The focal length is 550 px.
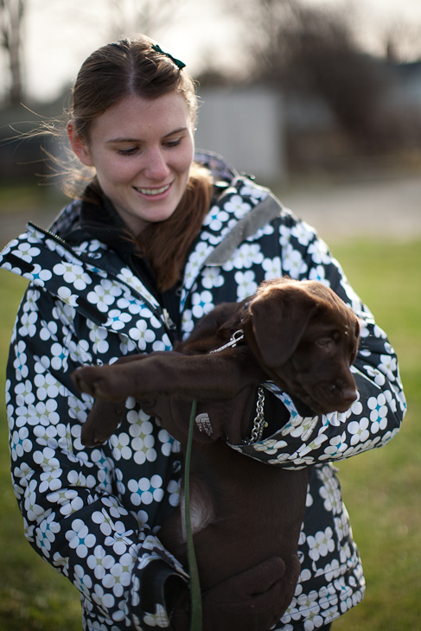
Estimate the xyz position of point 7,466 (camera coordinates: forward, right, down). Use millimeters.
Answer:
(4688, -1733, 1287)

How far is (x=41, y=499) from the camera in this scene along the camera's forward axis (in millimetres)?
1864

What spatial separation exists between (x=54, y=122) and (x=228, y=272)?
108 centimetres

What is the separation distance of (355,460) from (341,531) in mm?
2654

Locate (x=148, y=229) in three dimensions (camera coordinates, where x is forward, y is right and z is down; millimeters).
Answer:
(2355, -267, -369)

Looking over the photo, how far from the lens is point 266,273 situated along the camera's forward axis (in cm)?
222

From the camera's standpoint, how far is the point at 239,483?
6.50 ft

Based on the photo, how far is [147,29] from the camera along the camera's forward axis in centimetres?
1314

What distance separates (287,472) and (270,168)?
2247cm

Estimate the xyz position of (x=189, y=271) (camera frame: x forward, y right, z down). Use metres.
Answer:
(2.19, -0.08, -0.17)

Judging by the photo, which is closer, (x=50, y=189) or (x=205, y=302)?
(x=205, y=302)

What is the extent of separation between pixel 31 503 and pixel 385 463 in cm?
341

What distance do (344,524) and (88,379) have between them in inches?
48.9

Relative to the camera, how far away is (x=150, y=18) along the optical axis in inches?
521

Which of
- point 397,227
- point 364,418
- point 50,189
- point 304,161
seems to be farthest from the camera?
point 304,161

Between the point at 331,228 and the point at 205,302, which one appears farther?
the point at 331,228

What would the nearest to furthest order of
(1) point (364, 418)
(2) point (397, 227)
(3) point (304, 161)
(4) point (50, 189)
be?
(1) point (364, 418), (2) point (397, 227), (4) point (50, 189), (3) point (304, 161)

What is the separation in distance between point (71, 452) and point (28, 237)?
0.81 m

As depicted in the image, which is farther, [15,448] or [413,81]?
[413,81]

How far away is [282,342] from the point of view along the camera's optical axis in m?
1.76

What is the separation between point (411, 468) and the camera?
4430mm

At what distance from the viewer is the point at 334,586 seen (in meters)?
2.03

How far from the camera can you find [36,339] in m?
2.02
